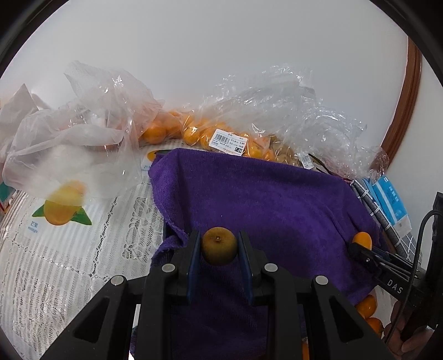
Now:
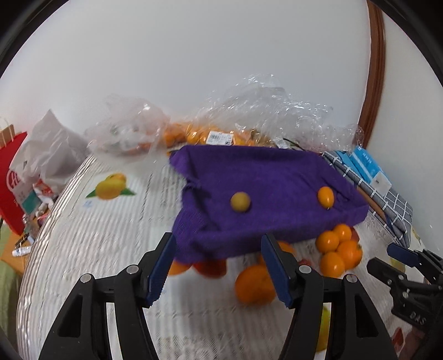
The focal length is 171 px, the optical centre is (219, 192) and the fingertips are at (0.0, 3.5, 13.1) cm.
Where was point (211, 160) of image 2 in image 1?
[213, 176]
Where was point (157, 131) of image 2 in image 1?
[130, 124]
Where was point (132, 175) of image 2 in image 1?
[93, 187]
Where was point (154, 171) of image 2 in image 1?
[124, 185]
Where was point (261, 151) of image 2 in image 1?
[284, 171]
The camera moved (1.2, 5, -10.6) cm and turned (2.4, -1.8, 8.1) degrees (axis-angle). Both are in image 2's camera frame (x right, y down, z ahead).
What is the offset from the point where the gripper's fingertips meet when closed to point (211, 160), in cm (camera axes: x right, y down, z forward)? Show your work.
Same point in image 1: (213, 176)
Lens distortion: small
With the camera's turn undone = (213, 176) rotated by (-2.4, 1.8, -8.1) degrees = (217, 184)
Shift in y = 184 - 160 = 24 px
Pixels from centre = 184 - 192 = -8 px
Depth = (focal length * move down - pixels from centre * move ahead) / shift = (171 * 5 - (-8) * (-10.6)) / 24 = (855 - 84.8) / 24 = 770.2 / 24 = 32.1 cm
Right of the camera = (x - centre x) * depth / focal length = (211 - 219) * 32.1 / 171 = -1.5 cm
Down from the camera = (y - centre y) * depth / focal length = (160 - 192) * 32.1 / 171 = -6.0 cm
From the fingertips = (right, down, depth) - fingertips = (-1.5, -6.0, 32.1) - (0.0, 3.5, 13.1) = (-1.5, -9.5, 19.0) cm
Would closing now pinch that exact spot? no
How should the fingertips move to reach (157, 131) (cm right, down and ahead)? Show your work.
Same point in image 1: (130, 124)
Lens distortion: too large to triangulate
Depth: about 23.8 cm
Right of the camera: about -9.4 cm
Down from the camera: about -9.4 cm
From the fingertips = (right, down, depth) - fingertips = (-9.4, -9.4, 23.8) - (0.0, 3.5, 13.1) = (-9.4, -12.9, 10.7) cm
Would closing now pinch that exact spot? no
